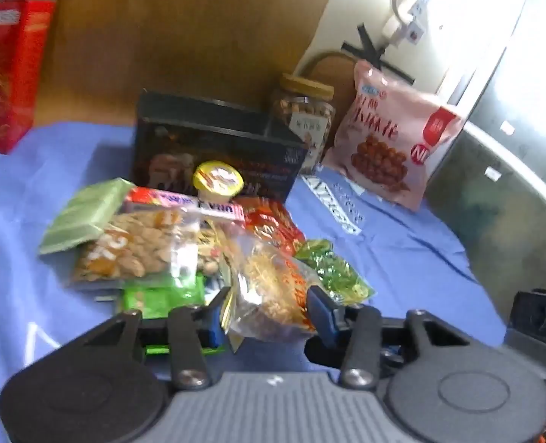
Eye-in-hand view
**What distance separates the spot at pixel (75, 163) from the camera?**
Approximately 10.7in

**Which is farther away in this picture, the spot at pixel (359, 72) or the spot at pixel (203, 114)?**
The spot at pixel (359, 72)

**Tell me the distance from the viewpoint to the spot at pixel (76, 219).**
Approximately 7.2in

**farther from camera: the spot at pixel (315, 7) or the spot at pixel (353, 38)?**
The spot at pixel (353, 38)

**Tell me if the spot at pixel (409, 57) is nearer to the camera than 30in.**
Yep

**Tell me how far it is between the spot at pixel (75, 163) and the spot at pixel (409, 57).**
Approximately 26.6in

